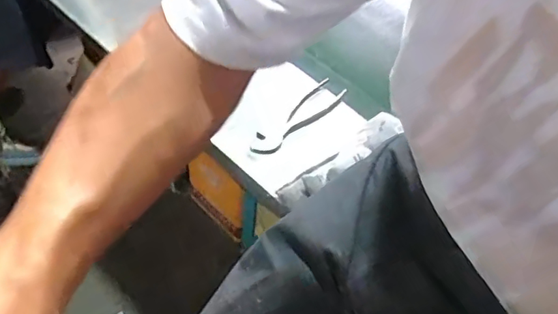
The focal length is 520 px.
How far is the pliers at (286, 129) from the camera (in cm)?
84.5
